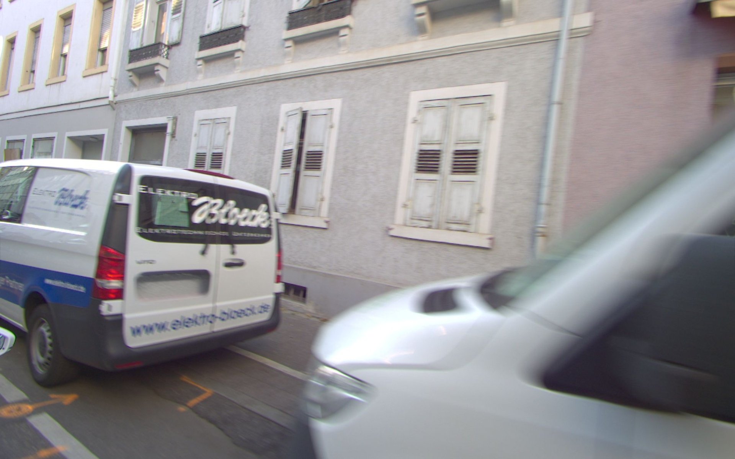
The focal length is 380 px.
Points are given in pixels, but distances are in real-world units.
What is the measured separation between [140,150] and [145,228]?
8718 mm

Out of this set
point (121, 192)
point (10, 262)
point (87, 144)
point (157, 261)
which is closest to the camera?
point (121, 192)

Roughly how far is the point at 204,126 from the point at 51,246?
18.8 feet

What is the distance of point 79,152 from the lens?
38.5ft

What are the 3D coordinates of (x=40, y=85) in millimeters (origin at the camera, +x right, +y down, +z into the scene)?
(-11144, -5046, 12797)

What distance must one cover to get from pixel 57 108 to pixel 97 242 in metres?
12.8

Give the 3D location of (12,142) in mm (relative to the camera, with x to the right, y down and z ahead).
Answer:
(-12909, -3386, 13668)

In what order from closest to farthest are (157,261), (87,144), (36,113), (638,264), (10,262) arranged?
1. (638,264)
2. (157,261)
3. (10,262)
4. (87,144)
5. (36,113)

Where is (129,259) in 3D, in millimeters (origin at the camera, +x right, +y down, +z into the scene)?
(-1753, 137, 2759)

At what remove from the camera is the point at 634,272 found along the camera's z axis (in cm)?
129

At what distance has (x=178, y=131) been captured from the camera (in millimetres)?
8514

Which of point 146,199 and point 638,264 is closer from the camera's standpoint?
point 638,264

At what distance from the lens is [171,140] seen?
864 centimetres

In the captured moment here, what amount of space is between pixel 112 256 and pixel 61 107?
1256cm

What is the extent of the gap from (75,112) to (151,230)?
454 inches

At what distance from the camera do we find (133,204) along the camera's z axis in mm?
2807

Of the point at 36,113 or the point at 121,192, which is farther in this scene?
the point at 36,113

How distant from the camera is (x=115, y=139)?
997 centimetres

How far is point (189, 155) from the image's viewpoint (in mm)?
8255

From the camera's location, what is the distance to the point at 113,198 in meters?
2.71

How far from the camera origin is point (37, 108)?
12732 mm

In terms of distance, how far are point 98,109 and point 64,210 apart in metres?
9.57

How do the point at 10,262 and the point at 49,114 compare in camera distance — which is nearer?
the point at 10,262
